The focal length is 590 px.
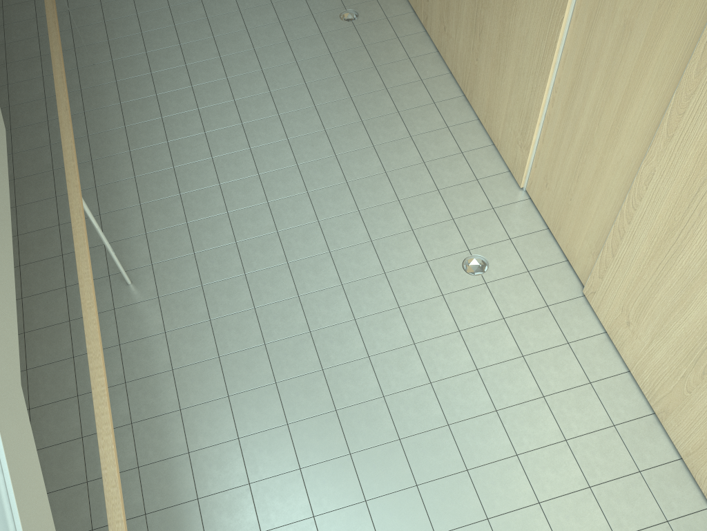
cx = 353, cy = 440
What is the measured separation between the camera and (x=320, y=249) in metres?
4.36

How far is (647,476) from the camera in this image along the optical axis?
3.49 meters

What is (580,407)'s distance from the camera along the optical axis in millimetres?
3701

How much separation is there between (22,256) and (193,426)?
83.0 inches

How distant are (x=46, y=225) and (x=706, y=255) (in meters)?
4.55

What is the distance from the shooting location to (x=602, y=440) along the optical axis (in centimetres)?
360

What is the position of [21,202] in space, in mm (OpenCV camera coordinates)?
(-2671, -1917, 4722)

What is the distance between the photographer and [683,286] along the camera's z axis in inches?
121

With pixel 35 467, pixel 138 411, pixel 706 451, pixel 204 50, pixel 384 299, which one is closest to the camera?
pixel 35 467

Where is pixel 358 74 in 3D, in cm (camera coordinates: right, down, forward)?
(5, -325, 520)

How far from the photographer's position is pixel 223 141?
491cm

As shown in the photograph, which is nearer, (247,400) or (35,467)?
(35,467)

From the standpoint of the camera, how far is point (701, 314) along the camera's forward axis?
119 inches

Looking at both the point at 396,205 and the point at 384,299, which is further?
the point at 396,205

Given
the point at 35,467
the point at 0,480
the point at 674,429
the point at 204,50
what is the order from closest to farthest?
the point at 0,480 → the point at 35,467 → the point at 674,429 → the point at 204,50

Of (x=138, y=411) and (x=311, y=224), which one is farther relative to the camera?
(x=311, y=224)

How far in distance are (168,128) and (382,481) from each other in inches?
146

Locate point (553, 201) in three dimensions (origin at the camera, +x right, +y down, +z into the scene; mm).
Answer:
(1416, -1697, 4156)

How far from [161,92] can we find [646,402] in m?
4.81

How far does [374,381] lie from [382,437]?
0.41 metres

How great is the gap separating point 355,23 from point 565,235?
321 cm

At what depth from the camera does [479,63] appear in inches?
180

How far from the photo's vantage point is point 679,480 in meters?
3.47
